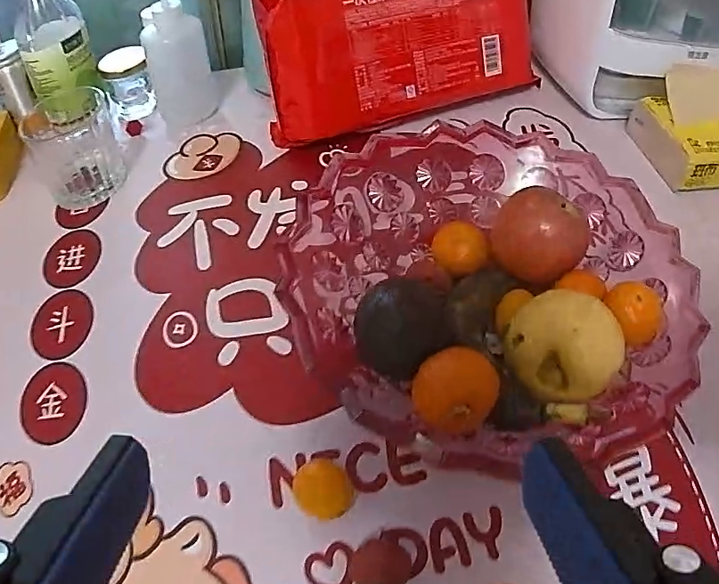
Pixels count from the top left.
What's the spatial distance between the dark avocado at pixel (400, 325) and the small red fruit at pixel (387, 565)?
The distance is about 135 millimetres.
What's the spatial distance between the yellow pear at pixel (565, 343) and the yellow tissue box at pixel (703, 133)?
The distance is about 333 millimetres.
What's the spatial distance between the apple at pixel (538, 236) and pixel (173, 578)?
The distance is about 310 millimetres.
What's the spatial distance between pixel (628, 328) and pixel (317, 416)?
The distance is about 200 millimetres.
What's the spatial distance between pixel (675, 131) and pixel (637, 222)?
The distance is about 172 millimetres.
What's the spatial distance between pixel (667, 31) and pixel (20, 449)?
The distance is about 668 millimetres.
